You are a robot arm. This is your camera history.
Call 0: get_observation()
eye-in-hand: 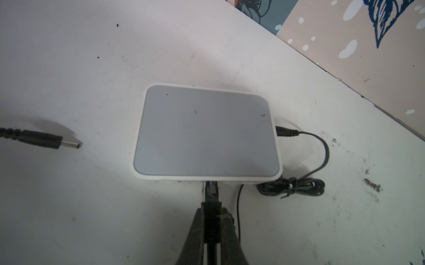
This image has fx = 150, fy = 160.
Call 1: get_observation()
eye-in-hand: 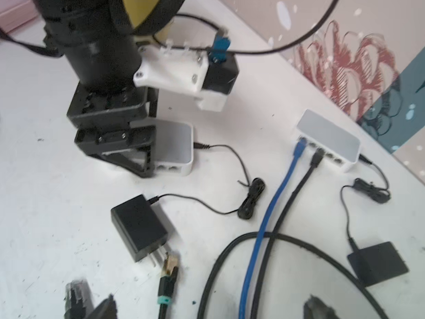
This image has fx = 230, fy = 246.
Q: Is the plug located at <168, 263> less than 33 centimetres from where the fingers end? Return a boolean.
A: True
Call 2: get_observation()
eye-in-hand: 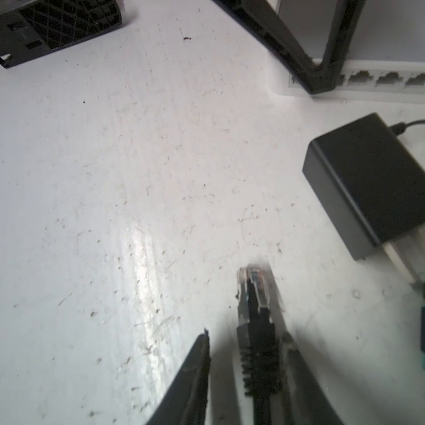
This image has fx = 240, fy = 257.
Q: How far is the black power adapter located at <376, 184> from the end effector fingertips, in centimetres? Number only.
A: 8.0
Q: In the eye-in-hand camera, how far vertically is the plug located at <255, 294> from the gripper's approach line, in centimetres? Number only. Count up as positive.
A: +1.0
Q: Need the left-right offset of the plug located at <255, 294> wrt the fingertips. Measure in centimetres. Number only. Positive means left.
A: -0.6
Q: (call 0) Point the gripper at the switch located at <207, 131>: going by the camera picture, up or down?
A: up
